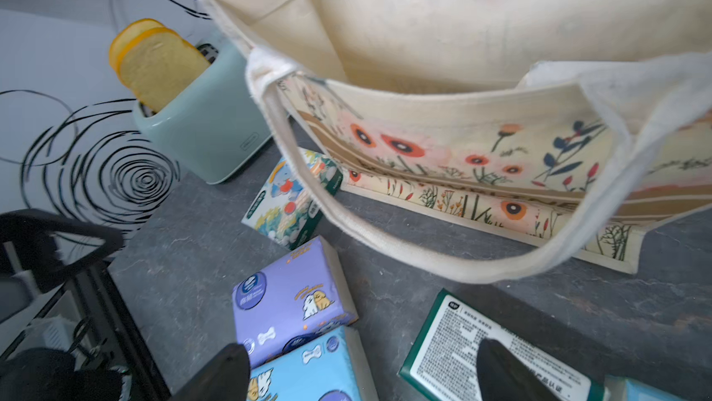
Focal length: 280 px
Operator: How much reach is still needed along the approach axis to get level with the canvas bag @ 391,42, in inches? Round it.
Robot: 10 inches.
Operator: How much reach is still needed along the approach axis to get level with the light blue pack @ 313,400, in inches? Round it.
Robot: 4 inches.
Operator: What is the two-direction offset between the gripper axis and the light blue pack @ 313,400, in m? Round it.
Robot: Left by 0.05 metres, down by 0.21 metres.
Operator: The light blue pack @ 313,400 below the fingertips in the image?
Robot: Yes.
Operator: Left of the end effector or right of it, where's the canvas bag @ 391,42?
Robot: Right.
